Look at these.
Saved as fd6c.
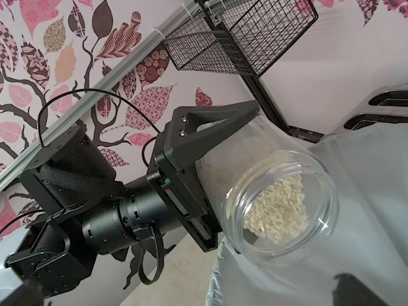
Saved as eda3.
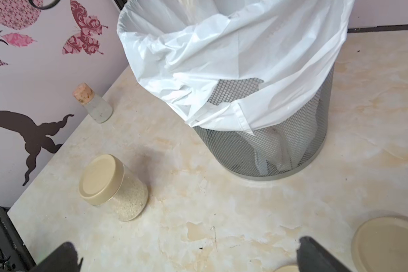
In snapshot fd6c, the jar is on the right.
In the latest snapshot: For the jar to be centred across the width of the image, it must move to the right.
